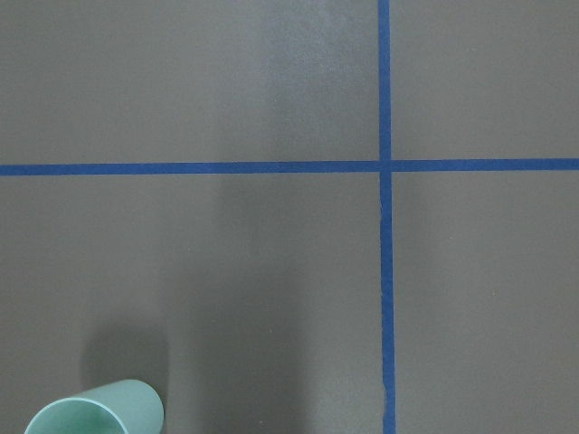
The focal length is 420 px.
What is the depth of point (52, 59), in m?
0.394
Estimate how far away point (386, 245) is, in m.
0.355
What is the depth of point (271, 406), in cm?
34.6
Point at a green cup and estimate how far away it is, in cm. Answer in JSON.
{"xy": [128, 406], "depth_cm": 29.4}
